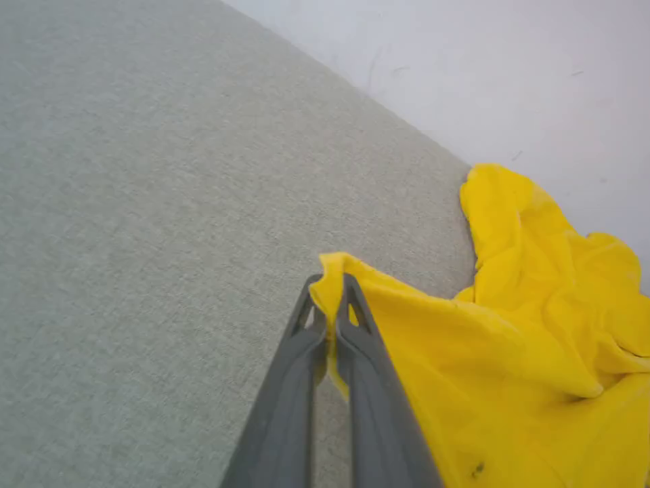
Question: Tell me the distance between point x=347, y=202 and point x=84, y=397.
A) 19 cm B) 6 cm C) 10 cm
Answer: A

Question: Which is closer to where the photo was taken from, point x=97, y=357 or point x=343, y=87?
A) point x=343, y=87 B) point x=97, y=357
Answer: B

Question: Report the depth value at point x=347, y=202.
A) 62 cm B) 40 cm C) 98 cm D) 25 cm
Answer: D

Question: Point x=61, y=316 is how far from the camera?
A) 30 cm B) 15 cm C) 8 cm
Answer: B

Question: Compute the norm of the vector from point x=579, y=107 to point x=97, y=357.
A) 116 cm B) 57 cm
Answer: B

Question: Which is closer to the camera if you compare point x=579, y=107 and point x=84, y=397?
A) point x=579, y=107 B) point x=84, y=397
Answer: B

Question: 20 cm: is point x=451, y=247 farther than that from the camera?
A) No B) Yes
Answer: B

